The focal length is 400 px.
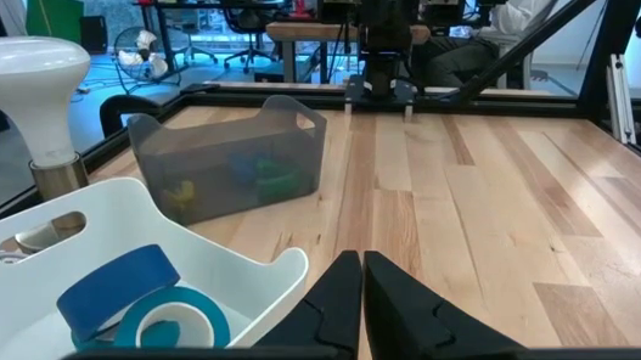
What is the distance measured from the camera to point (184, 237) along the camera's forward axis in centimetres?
29.0

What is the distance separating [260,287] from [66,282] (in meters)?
0.15

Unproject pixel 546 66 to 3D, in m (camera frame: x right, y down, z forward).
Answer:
(2.715, -1.360, 4.720)

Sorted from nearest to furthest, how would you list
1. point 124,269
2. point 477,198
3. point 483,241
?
point 124,269
point 483,241
point 477,198

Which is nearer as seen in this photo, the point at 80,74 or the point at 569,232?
the point at 80,74

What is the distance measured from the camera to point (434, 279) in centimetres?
32.0

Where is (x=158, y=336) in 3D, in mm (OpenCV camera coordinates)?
(-91, 88, 218)

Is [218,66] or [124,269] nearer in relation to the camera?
[124,269]

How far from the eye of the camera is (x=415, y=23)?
576mm

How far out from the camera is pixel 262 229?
38.9 cm

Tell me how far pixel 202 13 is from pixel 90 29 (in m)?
1.54

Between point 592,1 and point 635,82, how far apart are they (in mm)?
4482

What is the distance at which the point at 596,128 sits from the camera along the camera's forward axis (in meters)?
0.65

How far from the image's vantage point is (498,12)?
2043 millimetres

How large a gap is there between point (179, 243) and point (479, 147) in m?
0.44

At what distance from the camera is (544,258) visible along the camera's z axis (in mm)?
343

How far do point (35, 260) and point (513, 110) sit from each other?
0.71 meters

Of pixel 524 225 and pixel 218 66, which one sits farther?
pixel 218 66

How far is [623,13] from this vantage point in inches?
23.92

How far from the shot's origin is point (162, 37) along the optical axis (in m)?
4.45

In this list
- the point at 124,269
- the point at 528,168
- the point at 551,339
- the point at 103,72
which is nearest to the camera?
the point at 124,269

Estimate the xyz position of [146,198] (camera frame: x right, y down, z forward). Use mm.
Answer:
(-134, 15, 305)

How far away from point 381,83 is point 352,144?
0.577 feet
